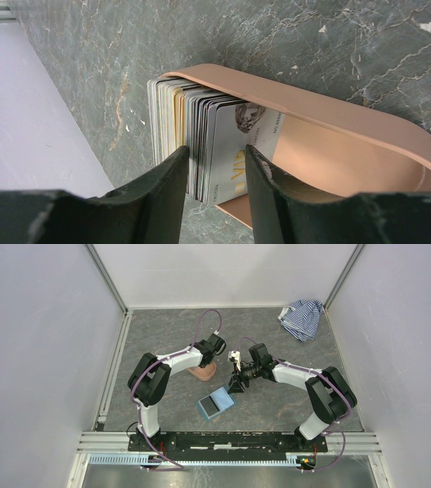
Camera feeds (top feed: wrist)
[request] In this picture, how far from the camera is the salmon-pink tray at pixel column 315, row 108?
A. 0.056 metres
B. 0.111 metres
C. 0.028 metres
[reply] B
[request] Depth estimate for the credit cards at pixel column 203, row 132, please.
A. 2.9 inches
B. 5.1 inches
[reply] B
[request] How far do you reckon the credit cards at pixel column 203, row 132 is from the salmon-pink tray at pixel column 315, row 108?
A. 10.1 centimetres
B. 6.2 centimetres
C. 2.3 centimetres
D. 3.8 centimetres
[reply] B
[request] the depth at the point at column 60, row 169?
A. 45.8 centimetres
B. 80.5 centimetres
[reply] A
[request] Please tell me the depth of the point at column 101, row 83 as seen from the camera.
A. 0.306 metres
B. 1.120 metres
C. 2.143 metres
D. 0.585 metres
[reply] A
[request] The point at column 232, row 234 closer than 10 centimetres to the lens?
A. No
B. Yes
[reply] A
